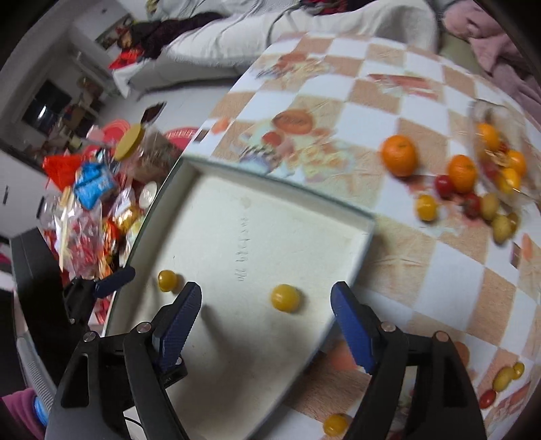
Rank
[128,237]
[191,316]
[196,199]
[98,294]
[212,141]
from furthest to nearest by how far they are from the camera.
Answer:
1. [128,237]
2. [212,141]
3. [196,199]
4. [98,294]
5. [191,316]

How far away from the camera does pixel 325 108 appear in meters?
0.208

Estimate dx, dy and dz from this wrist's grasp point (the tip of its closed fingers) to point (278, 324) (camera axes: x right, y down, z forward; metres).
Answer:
(0.010, 0.040, 0.029)

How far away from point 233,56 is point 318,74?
849mm

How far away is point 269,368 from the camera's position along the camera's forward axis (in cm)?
14.9

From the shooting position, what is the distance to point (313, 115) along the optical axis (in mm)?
210

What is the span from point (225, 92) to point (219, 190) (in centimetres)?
133.0

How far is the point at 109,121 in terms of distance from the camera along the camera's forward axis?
2207 mm

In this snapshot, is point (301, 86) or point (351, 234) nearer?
point (351, 234)

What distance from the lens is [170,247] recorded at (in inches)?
8.68

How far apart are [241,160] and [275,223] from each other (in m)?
0.091

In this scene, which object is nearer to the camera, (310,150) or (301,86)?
(310,150)

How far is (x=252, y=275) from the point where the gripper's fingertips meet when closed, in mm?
50

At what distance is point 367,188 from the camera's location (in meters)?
0.169

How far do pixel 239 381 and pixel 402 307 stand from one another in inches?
6.09

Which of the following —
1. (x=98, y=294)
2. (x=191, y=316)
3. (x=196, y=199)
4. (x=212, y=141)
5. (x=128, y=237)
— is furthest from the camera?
(x=128, y=237)

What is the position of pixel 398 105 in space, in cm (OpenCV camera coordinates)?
(15.8, -15.0, 17.7)

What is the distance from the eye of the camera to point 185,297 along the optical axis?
0.317 feet

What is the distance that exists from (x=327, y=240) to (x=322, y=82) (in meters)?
0.217

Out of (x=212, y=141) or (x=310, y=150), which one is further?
(x=212, y=141)

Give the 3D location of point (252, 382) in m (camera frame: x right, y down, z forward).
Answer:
(-0.012, 0.135, 0.149)

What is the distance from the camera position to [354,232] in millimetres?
161

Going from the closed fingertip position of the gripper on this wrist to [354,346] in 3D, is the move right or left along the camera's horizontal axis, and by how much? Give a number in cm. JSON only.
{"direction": "right", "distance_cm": 3.8}

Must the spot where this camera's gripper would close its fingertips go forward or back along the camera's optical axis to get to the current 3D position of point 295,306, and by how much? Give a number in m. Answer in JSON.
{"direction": "forward", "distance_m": 0.019}

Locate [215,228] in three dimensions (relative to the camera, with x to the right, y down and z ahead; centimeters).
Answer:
(-5.0, -0.2, 20.5)

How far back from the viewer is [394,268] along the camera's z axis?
143 mm
